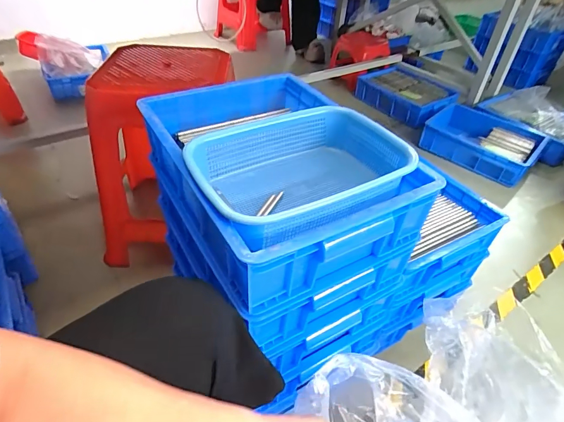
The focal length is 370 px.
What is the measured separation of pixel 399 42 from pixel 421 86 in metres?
0.482

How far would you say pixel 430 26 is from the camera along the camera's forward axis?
243.9cm

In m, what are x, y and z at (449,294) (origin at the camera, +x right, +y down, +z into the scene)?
(0.381, 0.190, 0.850)

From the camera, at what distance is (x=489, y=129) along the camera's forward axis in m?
1.612

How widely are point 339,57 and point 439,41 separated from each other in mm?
749

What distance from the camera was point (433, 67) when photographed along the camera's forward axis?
2.245 metres

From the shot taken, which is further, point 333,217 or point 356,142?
point 356,142

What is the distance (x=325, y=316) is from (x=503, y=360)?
0.537m

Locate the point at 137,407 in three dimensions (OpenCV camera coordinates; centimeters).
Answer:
(-11.3, 15.3, 29.2)

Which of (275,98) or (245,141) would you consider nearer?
(245,141)

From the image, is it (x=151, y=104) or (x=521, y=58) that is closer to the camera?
(x=151, y=104)

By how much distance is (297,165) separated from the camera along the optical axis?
603 millimetres

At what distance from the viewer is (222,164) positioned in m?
0.570

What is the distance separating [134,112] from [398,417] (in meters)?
0.666

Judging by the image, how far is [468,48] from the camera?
2.437 meters

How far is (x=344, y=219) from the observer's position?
1.411 feet

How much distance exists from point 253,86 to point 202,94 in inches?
3.81

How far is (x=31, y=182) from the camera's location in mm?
1300

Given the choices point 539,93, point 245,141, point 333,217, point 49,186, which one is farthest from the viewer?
point 539,93

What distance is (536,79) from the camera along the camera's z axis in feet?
6.703

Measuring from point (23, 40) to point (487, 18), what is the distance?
248.2cm

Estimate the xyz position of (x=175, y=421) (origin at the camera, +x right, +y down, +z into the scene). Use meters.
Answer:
(-0.085, 0.168, 0.299)

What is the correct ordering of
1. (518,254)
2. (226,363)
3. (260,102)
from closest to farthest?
(226,363)
(260,102)
(518,254)
